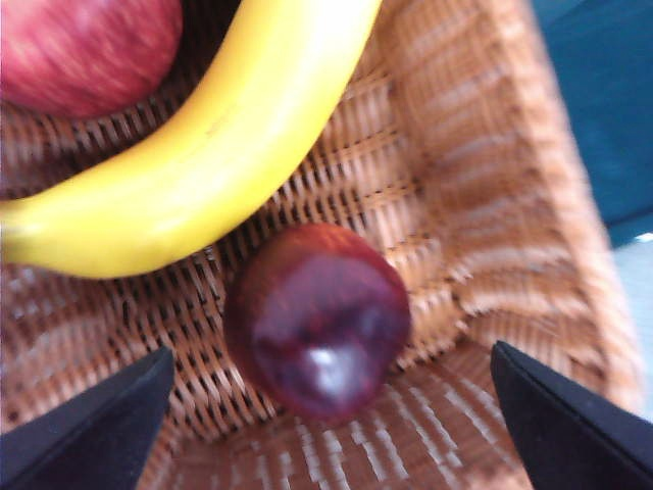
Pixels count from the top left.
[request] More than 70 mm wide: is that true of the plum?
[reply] no
